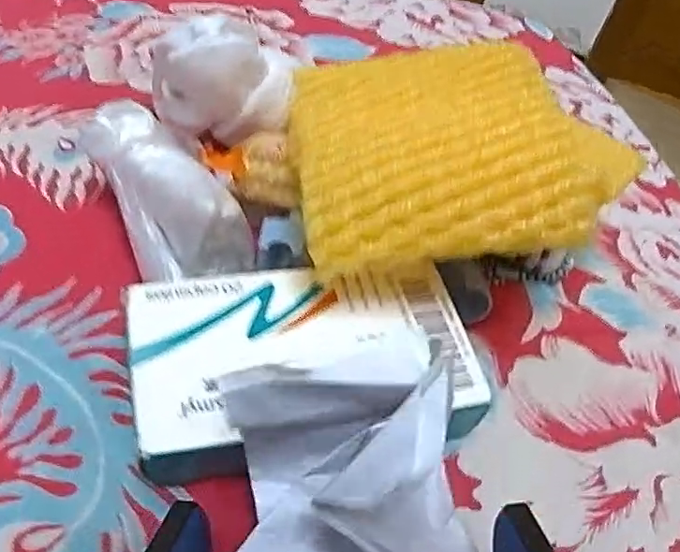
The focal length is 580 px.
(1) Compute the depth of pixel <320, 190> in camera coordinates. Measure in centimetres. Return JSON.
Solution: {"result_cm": 14.2}
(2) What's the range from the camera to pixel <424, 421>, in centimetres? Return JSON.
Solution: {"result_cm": 12.4}
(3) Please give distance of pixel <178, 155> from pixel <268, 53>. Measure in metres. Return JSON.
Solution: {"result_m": 0.059}
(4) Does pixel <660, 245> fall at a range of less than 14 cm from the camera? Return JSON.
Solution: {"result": false}
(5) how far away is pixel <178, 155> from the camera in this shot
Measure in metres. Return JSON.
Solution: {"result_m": 0.166}
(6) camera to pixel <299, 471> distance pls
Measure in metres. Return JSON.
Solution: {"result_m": 0.130}
